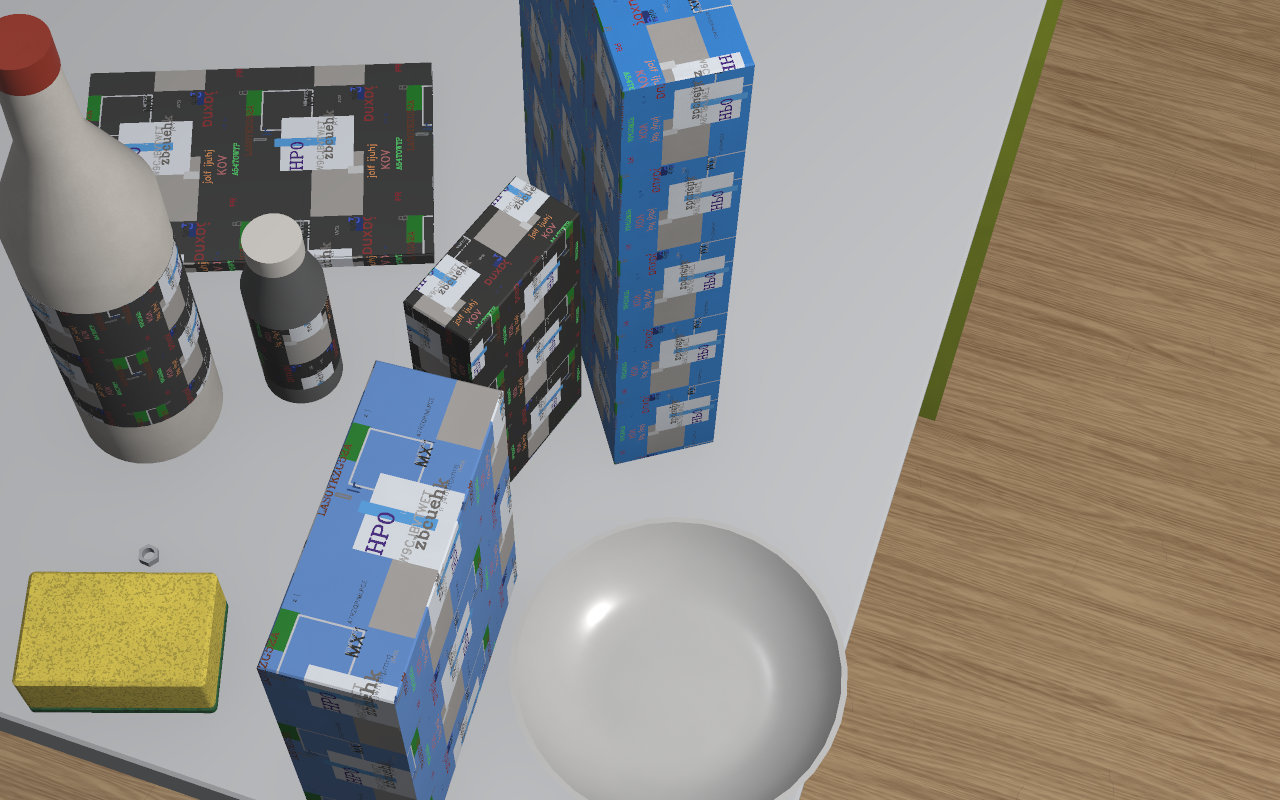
The box located at (508, 313) and the spot at (647, 635) are 195 millimetres apart.
The camera is separated from the sponge located at (121, 642) by 980 millimetres.
Taking depth into account, the sponge located at (121, 642) and the bottle located at (100, 264) are 192 millimetres apart.
